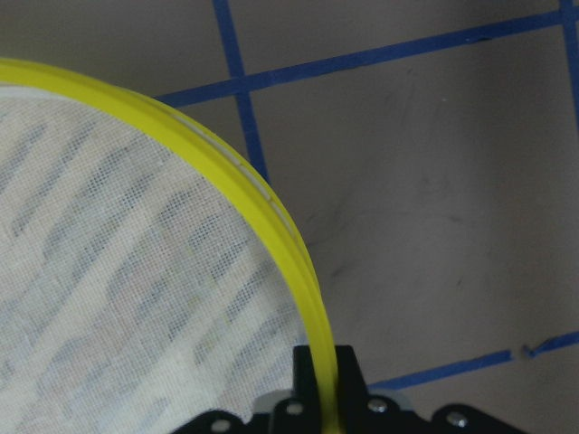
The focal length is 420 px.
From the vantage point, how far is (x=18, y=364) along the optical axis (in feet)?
0.58

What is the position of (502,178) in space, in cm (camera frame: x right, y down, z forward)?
(15.1, -2.6, 30.3)

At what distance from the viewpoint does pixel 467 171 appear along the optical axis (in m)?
0.30

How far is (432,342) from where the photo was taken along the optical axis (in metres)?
0.31

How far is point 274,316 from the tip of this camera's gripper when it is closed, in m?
0.03

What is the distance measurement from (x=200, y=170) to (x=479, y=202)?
0.25 metres

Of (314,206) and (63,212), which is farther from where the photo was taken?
(314,206)

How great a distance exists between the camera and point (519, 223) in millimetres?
308

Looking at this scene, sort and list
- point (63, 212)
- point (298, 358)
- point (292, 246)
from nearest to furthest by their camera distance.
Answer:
point (292, 246)
point (298, 358)
point (63, 212)

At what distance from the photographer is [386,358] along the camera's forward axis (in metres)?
0.31

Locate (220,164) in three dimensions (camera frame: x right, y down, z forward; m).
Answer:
(-0.020, -0.014, 0.113)

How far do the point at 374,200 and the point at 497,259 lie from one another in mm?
104

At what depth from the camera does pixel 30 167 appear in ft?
0.53

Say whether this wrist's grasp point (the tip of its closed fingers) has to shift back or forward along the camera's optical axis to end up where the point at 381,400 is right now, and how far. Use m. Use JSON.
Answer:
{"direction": "back", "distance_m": 0.045}

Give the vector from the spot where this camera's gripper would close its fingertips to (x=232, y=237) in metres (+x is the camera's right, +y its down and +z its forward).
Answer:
(-0.035, -0.051, 0.003)

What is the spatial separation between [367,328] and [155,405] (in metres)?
0.17

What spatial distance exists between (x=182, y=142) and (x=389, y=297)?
0.23 m

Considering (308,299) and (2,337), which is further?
(2,337)

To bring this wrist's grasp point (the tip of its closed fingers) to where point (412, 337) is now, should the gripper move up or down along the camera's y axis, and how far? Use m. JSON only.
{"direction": "down", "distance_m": 0.032}

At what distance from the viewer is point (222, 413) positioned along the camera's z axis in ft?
0.35

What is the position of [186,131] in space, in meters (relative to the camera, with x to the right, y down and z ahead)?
(-0.028, -0.022, 0.110)

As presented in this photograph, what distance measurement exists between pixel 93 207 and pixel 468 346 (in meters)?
0.28

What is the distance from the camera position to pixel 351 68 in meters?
0.28

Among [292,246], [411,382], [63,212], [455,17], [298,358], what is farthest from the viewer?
[411,382]

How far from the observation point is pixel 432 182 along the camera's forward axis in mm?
299

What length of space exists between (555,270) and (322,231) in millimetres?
180

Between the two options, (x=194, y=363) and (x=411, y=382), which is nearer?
(x=194, y=363)
